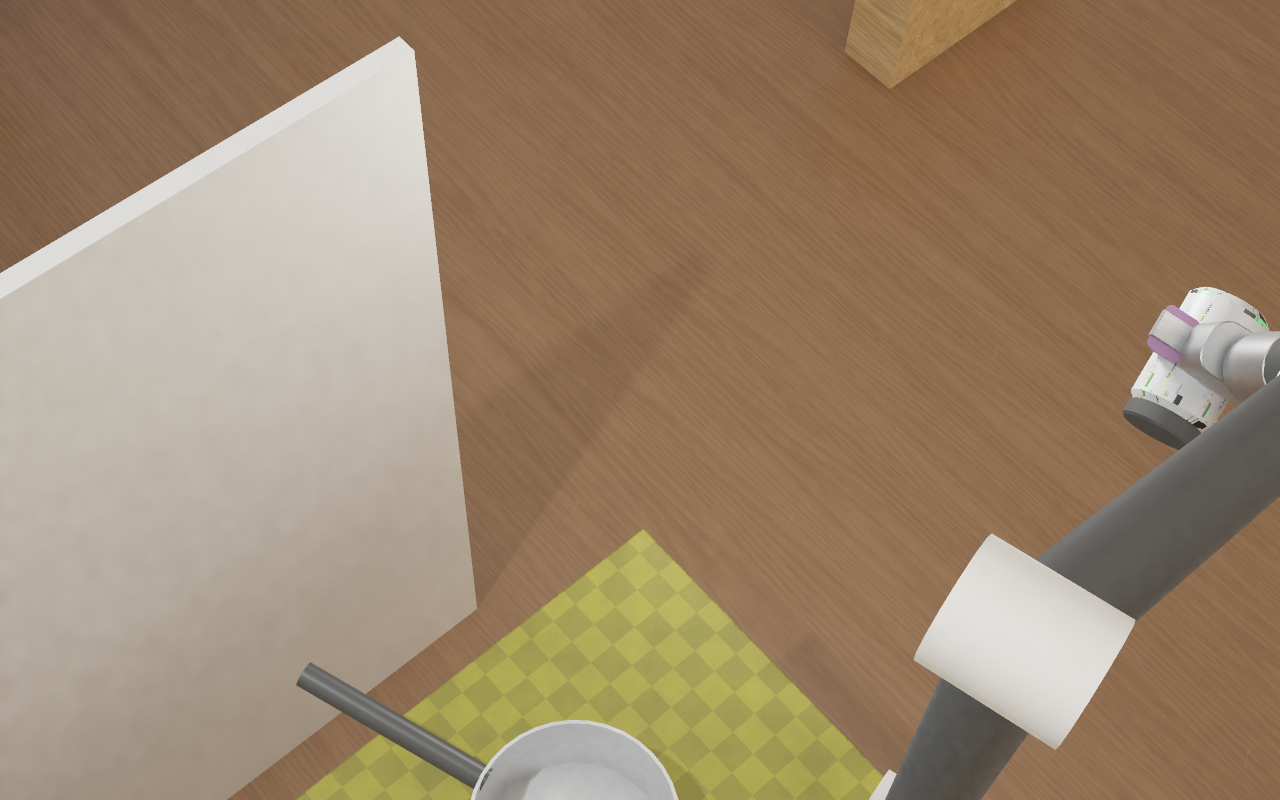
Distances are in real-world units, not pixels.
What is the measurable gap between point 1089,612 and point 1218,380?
1.611 feet

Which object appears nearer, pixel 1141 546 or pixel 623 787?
pixel 1141 546

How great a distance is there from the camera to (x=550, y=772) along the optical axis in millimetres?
1450

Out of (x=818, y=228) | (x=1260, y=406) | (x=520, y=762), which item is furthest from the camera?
(x=818, y=228)

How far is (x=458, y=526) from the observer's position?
6.887ft

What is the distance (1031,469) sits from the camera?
248.4cm

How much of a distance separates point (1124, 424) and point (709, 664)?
1233mm

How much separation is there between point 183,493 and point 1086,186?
5.588 feet

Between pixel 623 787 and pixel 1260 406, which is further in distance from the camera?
pixel 623 787

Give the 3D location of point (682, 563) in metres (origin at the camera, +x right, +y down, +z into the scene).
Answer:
(0.060, 0.231, 2.385)

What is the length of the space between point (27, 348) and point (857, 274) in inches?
62.59

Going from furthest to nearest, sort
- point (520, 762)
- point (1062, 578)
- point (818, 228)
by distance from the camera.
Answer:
point (818, 228) > point (520, 762) > point (1062, 578)

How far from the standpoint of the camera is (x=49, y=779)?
180.8 centimetres

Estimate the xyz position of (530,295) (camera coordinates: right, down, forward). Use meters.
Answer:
(-0.170, -0.162, 2.610)

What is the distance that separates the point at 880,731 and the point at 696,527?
1.270 ft

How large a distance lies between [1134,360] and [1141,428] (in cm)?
131.4

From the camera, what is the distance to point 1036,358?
258.5 cm

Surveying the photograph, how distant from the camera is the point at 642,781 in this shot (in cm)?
142.6

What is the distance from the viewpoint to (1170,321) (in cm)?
124.4

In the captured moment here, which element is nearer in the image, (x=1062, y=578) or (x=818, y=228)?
(x=1062, y=578)

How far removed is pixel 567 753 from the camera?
1.435m

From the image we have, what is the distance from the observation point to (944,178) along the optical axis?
9.051 feet

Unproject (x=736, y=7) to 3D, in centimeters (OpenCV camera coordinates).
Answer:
(16.8, -68.4, 293.7)
